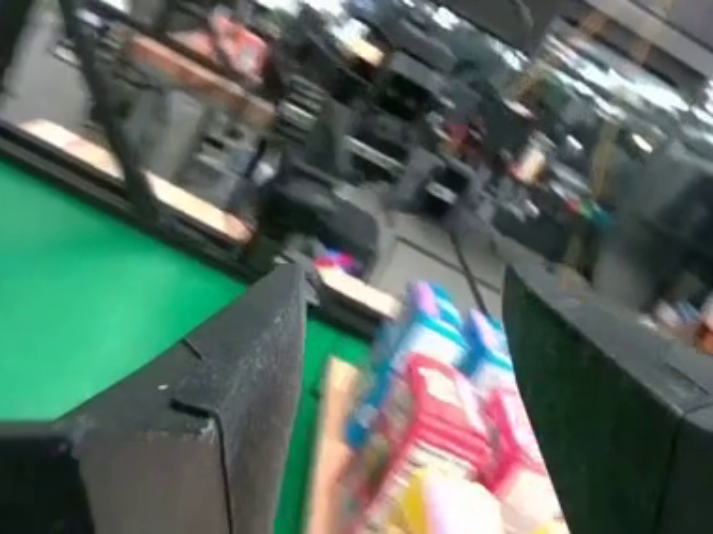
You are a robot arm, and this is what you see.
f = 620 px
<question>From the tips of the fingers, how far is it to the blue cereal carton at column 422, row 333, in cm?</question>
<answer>35.4 centimeters</answer>
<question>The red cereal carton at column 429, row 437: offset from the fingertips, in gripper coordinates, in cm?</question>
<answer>right 2.7 centimeters / down 19.1 centimeters / forward 17.4 centimeters</answer>
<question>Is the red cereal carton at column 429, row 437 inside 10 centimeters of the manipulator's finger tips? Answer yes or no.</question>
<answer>no</answer>
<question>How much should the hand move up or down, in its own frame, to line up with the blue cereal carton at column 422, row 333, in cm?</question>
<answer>down 20.0 centimeters</answer>
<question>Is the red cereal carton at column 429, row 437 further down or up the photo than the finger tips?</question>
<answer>down</answer>
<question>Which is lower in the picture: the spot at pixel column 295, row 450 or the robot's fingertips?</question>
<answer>the spot at pixel column 295, row 450</answer>
